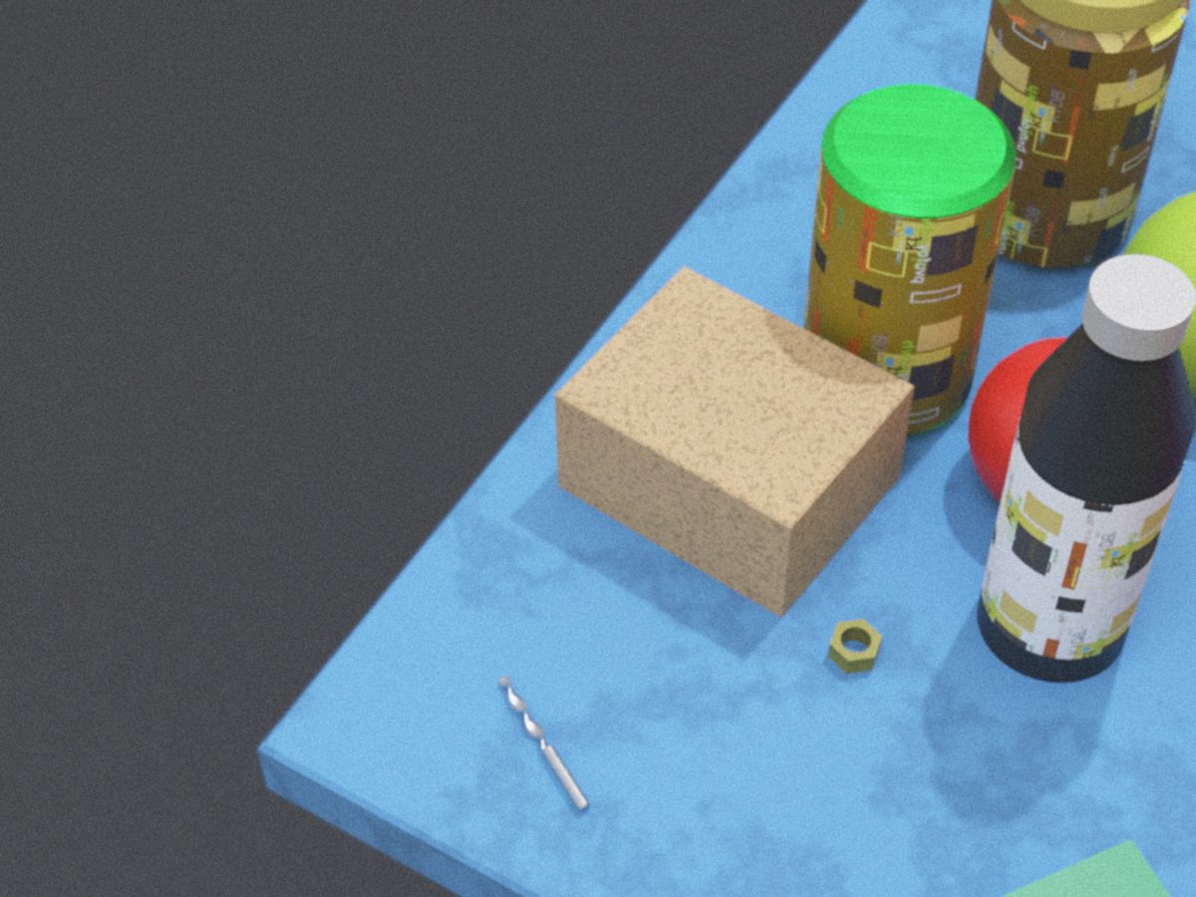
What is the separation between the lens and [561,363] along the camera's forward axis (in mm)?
1833

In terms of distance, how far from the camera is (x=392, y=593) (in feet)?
2.419

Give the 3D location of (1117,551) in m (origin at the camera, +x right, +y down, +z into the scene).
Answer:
(0.163, 0.032, 0.653)

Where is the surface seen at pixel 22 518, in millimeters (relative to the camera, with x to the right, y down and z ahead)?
(-479, 58, 1729)

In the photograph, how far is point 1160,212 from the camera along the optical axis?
768 millimetres

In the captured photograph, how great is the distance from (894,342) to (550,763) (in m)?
0.192

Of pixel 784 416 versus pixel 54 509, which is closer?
pixel 784 416

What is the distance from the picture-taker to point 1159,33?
747 millimetres

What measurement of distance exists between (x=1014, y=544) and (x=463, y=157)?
1391mm

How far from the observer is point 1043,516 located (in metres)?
0.651

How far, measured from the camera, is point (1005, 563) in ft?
2.246

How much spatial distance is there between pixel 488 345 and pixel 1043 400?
1.242 metres

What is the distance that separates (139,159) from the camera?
2.006m

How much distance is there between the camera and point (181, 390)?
1.818 metres

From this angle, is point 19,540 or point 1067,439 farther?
point 19,540

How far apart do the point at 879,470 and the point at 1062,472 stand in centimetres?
11.8

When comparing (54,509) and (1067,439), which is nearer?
(1067,439)
